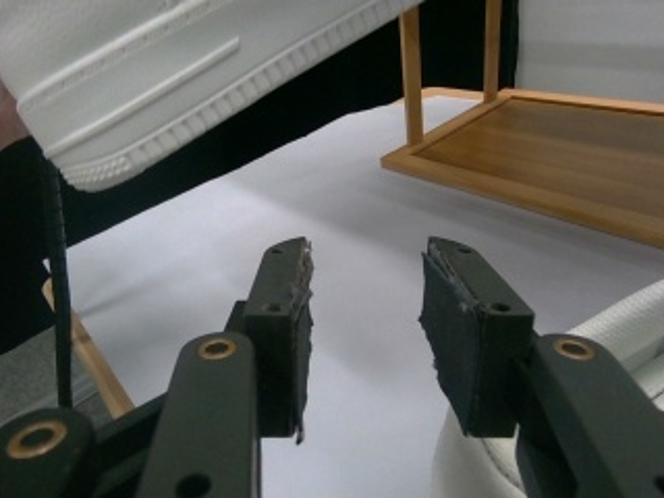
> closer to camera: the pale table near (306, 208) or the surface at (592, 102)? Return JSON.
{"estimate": "pale table near (306, 208)"}
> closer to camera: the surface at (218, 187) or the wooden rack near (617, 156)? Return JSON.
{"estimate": "wooden rack near (617, 156)"}
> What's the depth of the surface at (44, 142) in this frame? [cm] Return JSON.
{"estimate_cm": 14.9}
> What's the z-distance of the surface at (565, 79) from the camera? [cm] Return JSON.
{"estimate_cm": 177.4}
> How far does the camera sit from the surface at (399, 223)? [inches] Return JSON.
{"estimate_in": 14.5}
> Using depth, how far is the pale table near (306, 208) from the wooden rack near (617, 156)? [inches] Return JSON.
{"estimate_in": 10.8}
